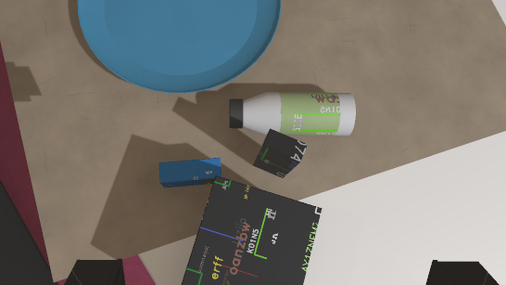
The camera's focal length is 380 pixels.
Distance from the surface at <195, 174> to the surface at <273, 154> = 8 centimeters
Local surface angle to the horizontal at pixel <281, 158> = 89 deg
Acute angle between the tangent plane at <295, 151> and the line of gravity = 89 deg
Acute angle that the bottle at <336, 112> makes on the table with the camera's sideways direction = 1 deg
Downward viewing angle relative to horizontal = 74 deg
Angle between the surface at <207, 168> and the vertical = 90 deg
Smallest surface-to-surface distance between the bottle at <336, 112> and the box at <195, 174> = 4 centimeters
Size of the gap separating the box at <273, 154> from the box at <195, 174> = 3 centimeters
